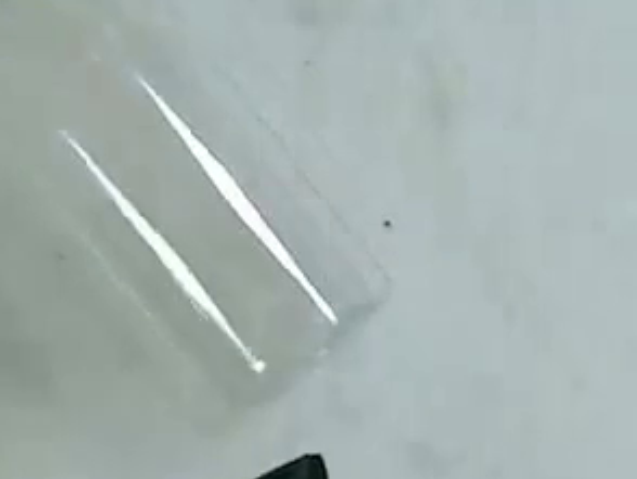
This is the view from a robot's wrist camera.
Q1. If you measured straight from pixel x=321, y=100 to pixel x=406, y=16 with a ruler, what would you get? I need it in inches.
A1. 1 inch

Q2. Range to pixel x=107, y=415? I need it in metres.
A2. 0.19 metres

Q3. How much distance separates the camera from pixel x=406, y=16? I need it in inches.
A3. 8 inches

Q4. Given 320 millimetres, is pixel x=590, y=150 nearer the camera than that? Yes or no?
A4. yes

